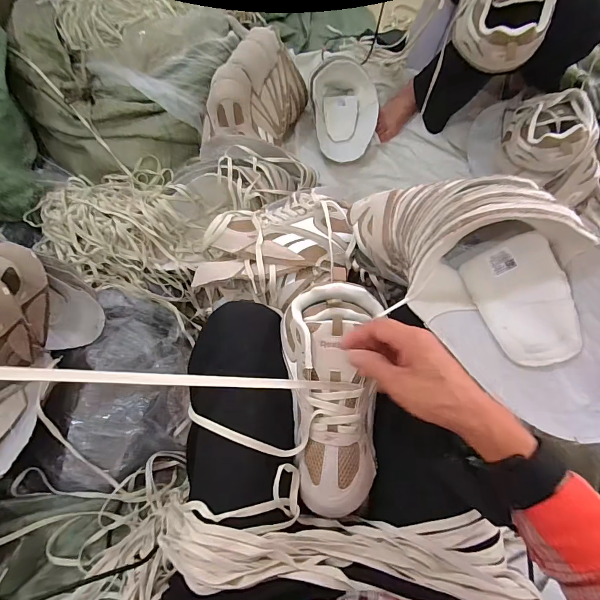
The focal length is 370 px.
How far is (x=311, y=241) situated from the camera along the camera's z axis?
523mm

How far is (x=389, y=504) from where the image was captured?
39.1 centimetres

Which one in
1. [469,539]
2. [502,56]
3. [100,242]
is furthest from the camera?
[100,242]

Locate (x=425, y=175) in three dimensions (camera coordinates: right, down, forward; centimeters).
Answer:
(30.8, -30.7, 92.1)

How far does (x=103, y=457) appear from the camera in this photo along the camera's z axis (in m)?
0.606

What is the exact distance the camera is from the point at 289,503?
1.265 feet

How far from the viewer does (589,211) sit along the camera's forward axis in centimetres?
83.7

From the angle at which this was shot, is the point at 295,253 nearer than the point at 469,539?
No

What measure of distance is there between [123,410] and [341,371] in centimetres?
43.2

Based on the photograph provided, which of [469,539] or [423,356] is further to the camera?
[469,539]

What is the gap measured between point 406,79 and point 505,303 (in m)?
0.932

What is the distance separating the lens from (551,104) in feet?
2.466

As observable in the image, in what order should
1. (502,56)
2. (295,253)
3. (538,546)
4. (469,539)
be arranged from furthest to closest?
(502,56) → (295,253) → (469,539) → (538,546)

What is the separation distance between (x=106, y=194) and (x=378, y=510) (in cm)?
81.5

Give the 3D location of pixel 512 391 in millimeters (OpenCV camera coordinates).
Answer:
(212, 92, 373)

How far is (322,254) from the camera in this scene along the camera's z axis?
0.518 meters

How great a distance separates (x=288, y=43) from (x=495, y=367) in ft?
4.042

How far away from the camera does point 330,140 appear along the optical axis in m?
0.985

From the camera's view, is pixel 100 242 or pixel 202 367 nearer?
pixel 202 367

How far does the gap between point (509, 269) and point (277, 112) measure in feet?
2.361

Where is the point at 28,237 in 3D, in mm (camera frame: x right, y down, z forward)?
(-609, -139, 837)

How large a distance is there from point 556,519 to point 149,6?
1257mm

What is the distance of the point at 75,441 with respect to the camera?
23.71 inches
